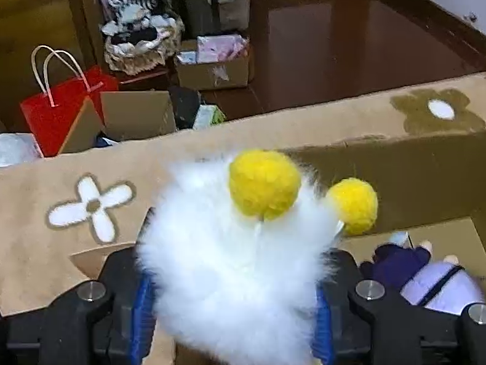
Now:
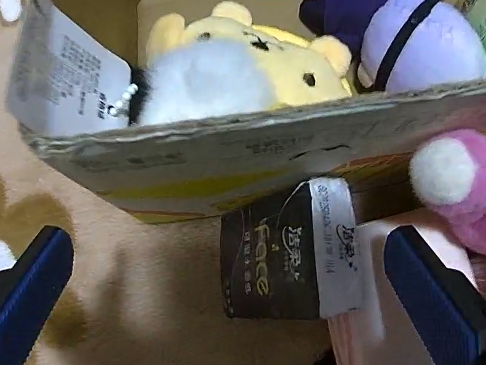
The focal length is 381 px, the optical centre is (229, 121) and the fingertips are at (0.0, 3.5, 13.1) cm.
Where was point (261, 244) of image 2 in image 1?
out of view
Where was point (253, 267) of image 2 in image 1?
out of view
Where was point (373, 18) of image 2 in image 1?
[407, 284]
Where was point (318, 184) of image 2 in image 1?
out of view
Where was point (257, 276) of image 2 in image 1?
out of view
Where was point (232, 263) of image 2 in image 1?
out of view
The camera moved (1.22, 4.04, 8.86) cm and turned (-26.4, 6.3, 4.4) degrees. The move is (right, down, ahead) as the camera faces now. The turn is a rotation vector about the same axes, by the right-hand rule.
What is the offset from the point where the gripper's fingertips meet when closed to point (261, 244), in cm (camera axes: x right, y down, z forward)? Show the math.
In image 1: out of view, so can't triangulate
Estimated depth ≈ 13.3 cm
Right of the camera ≈ 1.2 cm
Down from the camera ≈ 4.5 cm
From the fingertips = (right, down, depth) − fingertips = (1.2, 4.5, 13.3) − (0.0, 3.5, 13.1) = (1.2, 1.0, 0.2) cm
Between the fingers? yes
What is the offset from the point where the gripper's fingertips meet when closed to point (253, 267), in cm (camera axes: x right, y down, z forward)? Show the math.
In image 1: out of view, so can't triangulate
Estimated depth ≈ 13.4 cm
Right of the camera ≈ 0.9 cm
Down from the camera ≈ 5.4 cm
From the fingertips = (right, down, depth) − fingertips = (0.9, 5.4, 13.4) − (0.0, 3.5, 13.1) = (0.9, 1.9, 0.3) cm
Between the fingers? no
